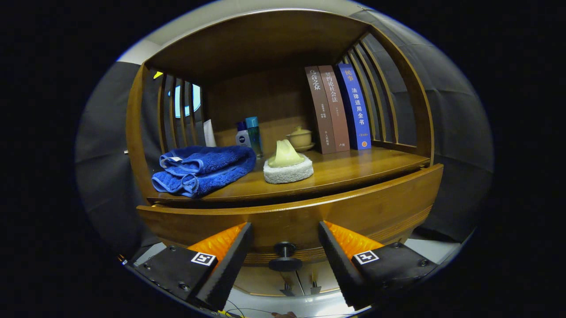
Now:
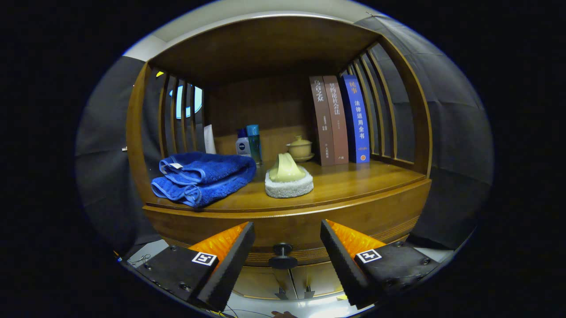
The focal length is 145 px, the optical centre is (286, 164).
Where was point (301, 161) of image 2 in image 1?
[302, 151]
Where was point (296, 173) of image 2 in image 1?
[294, 157]
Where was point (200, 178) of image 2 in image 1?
[198, 168]
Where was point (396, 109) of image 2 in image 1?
[395, 97]
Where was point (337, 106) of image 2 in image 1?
[334, 94]
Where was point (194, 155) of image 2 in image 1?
[194, 149]
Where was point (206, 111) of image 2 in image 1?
[205, 108]
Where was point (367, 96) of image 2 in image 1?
[364, 84]
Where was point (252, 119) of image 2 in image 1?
[251, 112]
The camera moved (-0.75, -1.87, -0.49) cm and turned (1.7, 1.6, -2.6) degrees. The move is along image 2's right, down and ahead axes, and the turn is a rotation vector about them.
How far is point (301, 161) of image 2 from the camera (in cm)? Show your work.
Same point in image 1: (302, 151)
Lens distortion: small
Corrected for the turn = (302, 151) rotated by (-1.7, -1.6, 2.6) degrees = (298, 156)
Disparity in y = 156 - 161 = -5 px, too small to triangulate
Estimated depth ~ 41.3 cm
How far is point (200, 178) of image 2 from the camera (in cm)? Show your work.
Same point in image 1: (198, 168)
Lens distortion: too large to triangulate
Estimated depth ~ 19.6 cm
